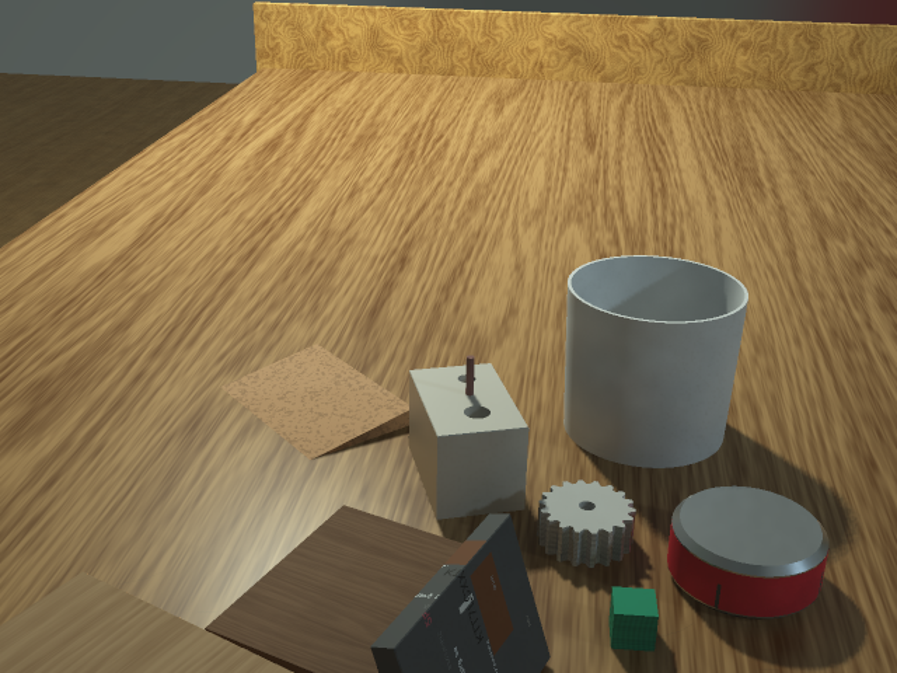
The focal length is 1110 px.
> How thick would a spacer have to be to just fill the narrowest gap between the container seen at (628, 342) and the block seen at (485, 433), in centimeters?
5.4 cm
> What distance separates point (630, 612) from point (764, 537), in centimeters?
9.4 cm
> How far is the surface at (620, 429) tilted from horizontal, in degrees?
88 deg
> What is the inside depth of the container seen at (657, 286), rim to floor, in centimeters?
10.3 cm
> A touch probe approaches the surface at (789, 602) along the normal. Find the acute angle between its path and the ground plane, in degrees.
0 deg
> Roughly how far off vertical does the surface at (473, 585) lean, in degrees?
18 deg
